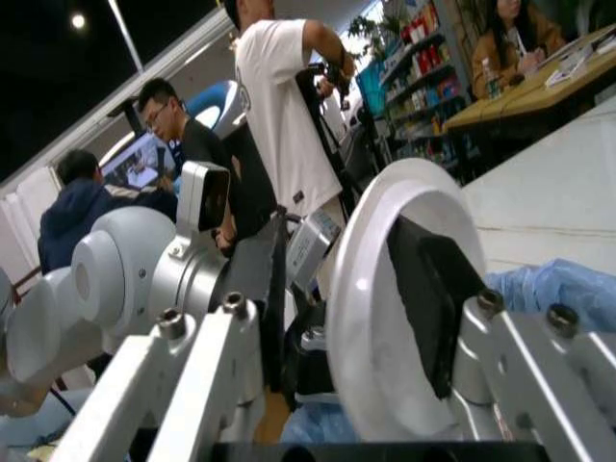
At what distance from the camera does the spot at pixel (188, 219) appear, in feet? Tell me briefly.

Approximately 0.8 ft.

What's the camera's distance to the spot at pixel (462, 126), in feet? Tell me briefly.

Maybe 6.0 ft.

Is the spot at pixel (587, 56) set back farther from the camera than the spot at pixel (138, 314)? Return a boolean.

True

Tell me how far it is between the spot at pixel (138, 314) and the spot at pixel (587, 56). Measure in feet. Tell me briefly.

Roughly 5.9 ft.

